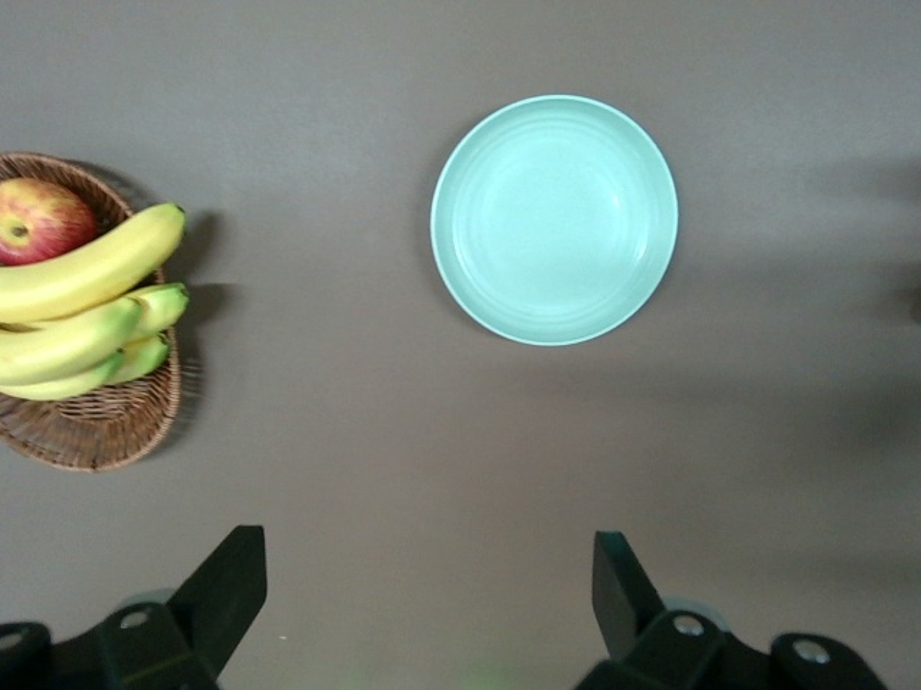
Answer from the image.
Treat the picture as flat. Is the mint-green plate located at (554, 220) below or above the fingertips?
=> above
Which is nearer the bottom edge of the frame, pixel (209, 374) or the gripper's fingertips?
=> the gripper's fingertips
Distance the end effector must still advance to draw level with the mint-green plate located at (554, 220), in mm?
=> 317
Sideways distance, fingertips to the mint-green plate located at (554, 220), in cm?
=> right 8.5
